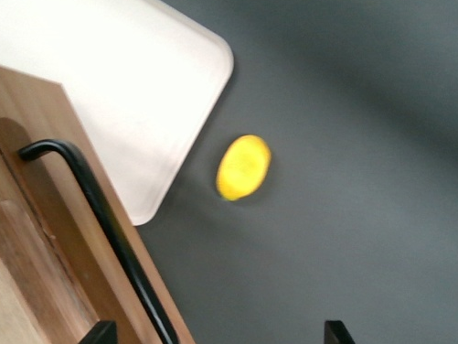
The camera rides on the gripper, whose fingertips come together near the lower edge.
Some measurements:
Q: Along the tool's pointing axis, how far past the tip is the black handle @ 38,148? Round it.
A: 5 cm from the fingertips.
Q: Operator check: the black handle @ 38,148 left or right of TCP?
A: Left, judging by the image.
